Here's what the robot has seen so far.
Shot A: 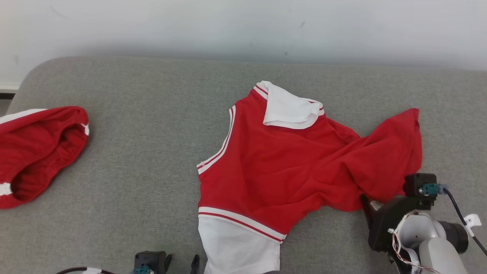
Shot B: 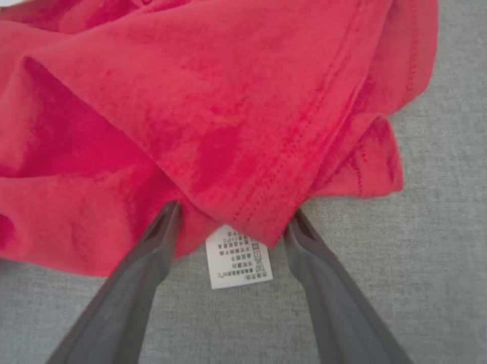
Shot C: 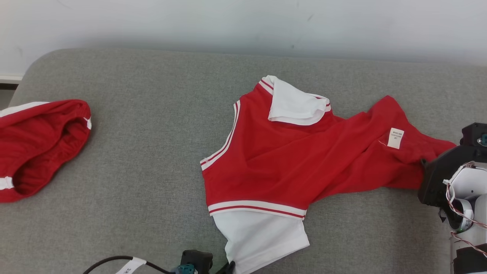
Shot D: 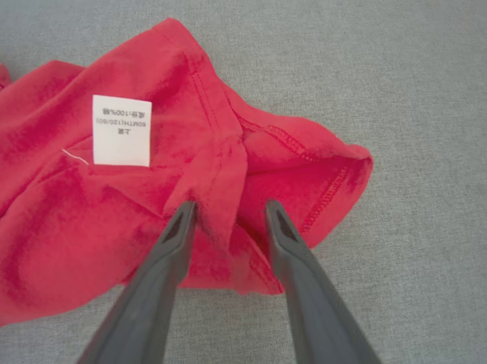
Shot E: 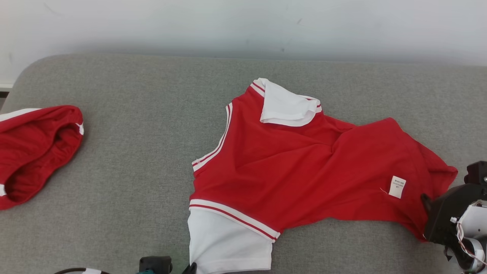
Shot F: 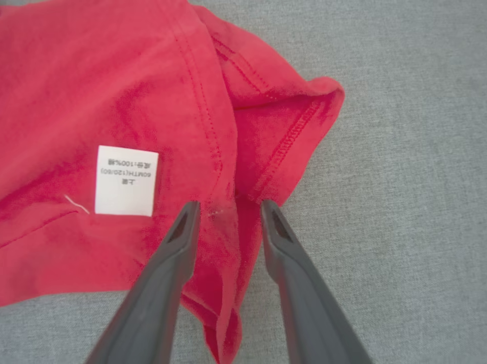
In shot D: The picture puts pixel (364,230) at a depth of 0.158 metres.
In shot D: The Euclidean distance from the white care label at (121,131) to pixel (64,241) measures 0.069 metres.
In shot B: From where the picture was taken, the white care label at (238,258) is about 0.107 metres away.
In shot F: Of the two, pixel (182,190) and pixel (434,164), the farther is pixel (434,164).
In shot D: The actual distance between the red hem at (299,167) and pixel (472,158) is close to 0.142 metres.
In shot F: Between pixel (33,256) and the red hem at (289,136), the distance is 0.163 metres.
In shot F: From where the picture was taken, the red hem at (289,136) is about 0.150 metres away.
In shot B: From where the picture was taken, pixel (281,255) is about 0.106 metres away.
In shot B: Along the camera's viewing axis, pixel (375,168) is 0.113 metres out.
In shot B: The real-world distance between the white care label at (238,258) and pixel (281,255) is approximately 0.019 metres.
